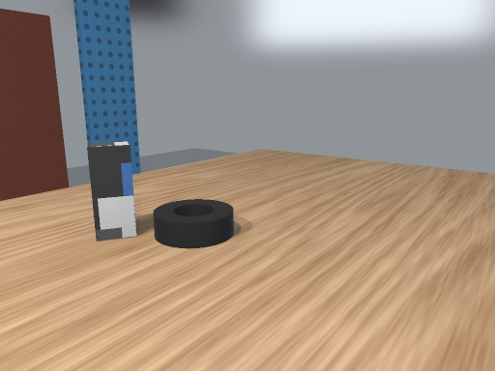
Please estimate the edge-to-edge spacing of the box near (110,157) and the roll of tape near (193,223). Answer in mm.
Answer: 13
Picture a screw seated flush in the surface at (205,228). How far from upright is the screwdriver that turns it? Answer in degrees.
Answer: 90
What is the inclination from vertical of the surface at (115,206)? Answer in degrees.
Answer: 0
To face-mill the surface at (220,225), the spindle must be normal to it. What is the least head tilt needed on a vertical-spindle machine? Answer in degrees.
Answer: 90
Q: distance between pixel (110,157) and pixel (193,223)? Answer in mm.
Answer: 76
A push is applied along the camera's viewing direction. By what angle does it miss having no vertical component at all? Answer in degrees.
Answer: 14
